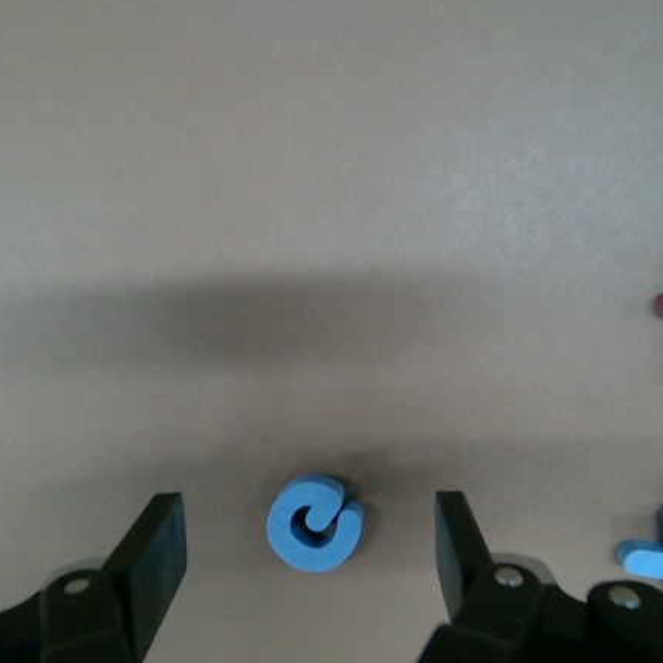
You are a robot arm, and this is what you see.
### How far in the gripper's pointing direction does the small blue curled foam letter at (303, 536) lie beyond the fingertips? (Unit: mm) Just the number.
35

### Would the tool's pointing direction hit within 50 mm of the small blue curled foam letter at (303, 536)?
yes

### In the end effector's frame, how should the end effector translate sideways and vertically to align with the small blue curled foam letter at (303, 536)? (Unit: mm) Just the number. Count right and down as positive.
(-4, 26)

